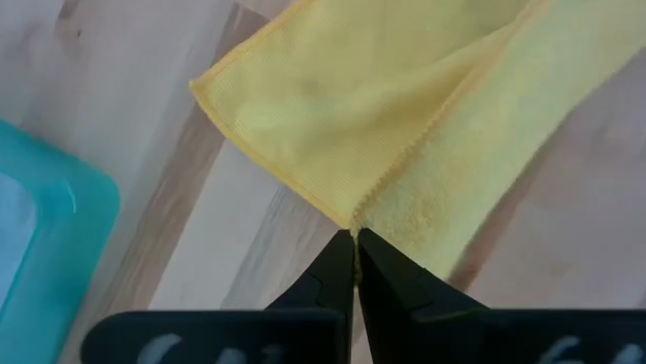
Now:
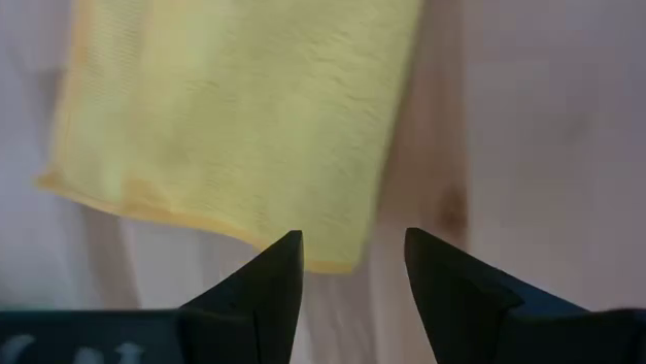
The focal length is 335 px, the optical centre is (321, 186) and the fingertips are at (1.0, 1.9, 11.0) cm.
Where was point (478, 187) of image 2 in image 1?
[491, 265]
